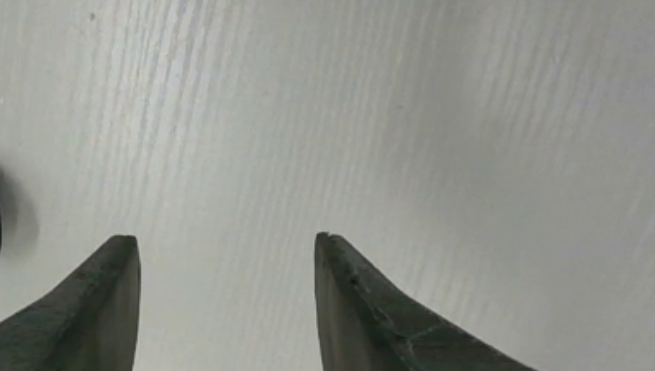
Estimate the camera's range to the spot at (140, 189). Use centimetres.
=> Around 27.0 cm.
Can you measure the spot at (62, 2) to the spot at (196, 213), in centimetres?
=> Around 9.0 cm.
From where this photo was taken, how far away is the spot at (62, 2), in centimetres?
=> Around 25.1 cm.
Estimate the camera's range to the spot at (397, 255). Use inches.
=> Around 10.4 in.
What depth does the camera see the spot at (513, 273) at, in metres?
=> Around 0.260 m.
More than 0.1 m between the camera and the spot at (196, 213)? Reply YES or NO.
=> YES.
